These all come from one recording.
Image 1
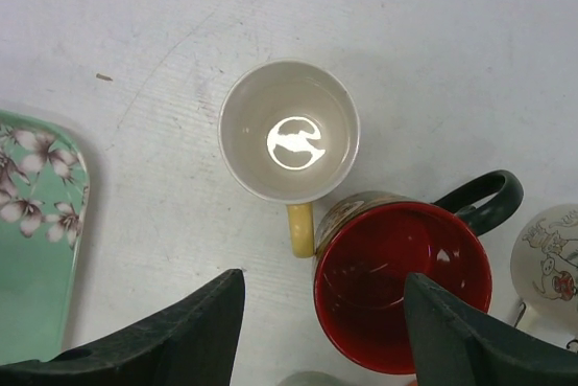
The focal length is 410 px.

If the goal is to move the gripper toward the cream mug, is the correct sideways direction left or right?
Left
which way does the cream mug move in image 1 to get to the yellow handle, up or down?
Down
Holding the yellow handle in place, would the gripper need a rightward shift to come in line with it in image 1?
No
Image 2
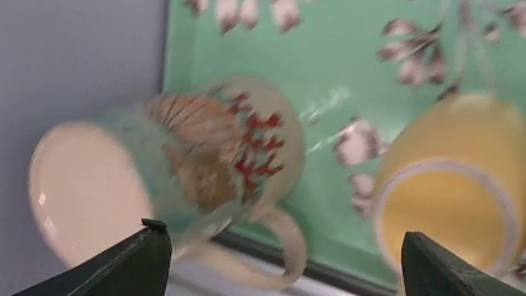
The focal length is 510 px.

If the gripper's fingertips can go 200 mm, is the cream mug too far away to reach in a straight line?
No
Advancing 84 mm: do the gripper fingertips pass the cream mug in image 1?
No
